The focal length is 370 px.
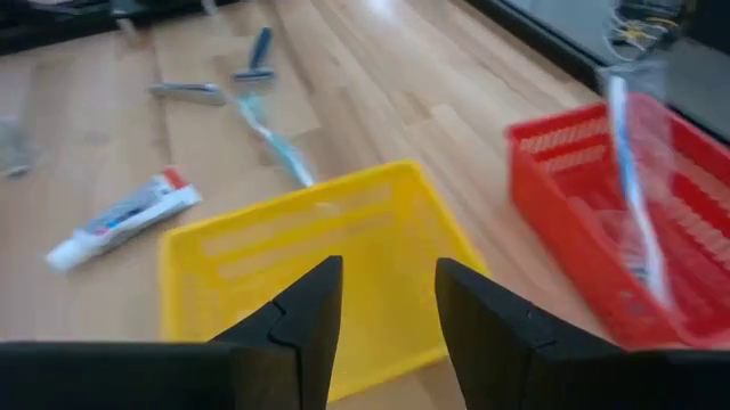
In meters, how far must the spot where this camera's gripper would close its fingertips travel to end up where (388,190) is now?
0.13

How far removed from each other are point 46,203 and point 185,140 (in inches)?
4.66

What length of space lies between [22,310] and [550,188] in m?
0.34

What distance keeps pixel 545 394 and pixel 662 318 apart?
147mm

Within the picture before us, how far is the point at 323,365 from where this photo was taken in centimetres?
7.8

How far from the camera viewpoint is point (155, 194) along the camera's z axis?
0.28 metres

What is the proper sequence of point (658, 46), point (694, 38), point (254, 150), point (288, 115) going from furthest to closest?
1. point (694, 38)
2. point (658, 46)
3. point (288, 115)
4. point (254, 150)

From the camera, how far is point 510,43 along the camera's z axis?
0.41m

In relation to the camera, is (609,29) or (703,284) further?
(609,29)

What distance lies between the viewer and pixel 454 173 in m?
0.30

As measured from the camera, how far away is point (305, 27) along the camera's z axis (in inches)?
17.96

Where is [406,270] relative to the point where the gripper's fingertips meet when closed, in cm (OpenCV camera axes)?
(1.8, 2.3, 13.2)

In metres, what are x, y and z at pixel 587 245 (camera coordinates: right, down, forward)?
(0.123, 0.021, 0.200)

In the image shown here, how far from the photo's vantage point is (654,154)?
0.22m

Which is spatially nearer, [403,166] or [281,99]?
[403,166]

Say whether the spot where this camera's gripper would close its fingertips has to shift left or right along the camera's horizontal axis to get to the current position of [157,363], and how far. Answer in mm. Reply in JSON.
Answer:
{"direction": "left", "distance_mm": 30}

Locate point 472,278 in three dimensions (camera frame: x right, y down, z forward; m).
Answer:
(0.027, 0.018, 0.091)

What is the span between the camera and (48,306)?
0.24 meters

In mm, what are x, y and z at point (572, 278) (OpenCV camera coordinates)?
(130, 45, 228)

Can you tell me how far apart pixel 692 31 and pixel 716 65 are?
225 mm

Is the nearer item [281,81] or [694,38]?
[281,81]

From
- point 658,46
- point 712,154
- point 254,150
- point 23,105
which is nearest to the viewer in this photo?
point 712,154

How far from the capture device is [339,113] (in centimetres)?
34.9

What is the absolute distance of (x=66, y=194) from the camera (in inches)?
11.94

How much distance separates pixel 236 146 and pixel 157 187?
0.08 metres

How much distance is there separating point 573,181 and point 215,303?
269 millimetres

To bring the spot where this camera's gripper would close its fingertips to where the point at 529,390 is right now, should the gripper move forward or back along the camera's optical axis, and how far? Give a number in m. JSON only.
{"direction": "back", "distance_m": 0.042}
